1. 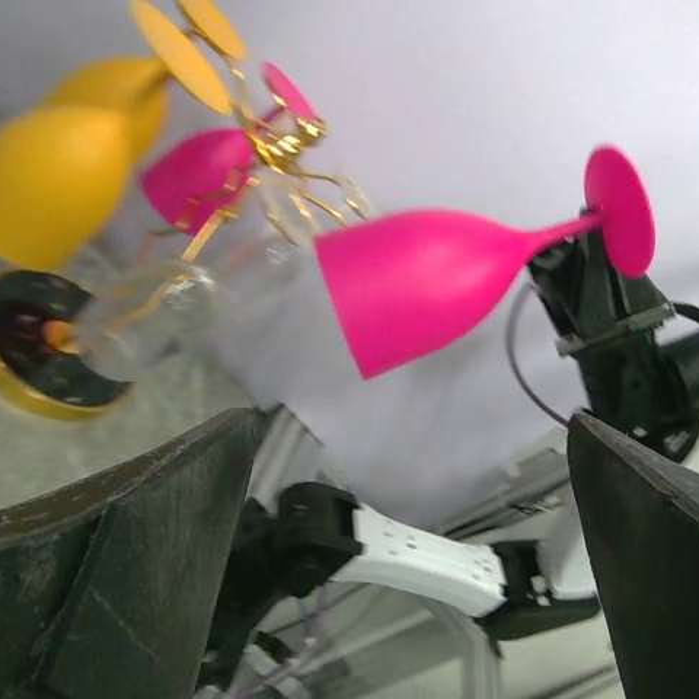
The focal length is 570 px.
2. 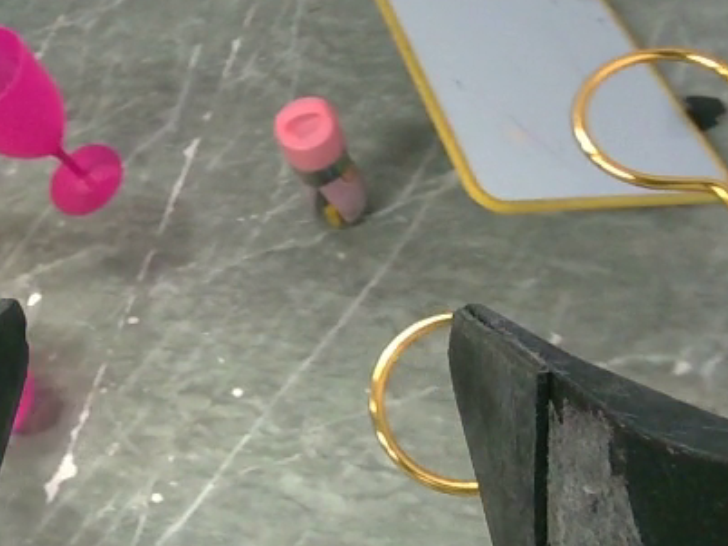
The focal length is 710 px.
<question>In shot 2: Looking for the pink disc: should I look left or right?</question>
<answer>Left</answer>
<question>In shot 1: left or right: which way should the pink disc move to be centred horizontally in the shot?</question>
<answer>Left</answer>
